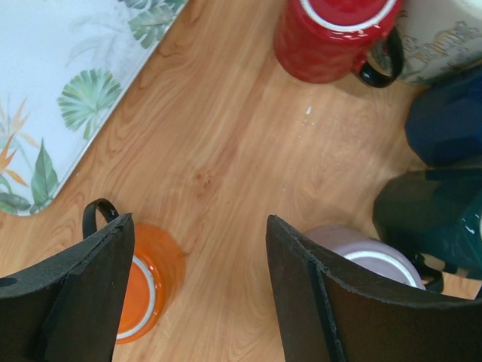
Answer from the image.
To approach the white mug at 455,32, should a gripper at the image's centre head left or right in the picture? Format: JSON
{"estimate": "right"}
For a grab at the centre of this view, which way would the grab be too far relative to the tray at 7,75, right or left? Format: JSON
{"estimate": "right"}
Bucketing x into two bins where bin 0 is the left half, which does the white mug at 455,32 fall in, column 0 or column 1? Format: JSON
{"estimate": "column 1"}
Pushing it away from the image centre, which direction does the tray at 7,75 go: right or left? Format: JSON
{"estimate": "left"}
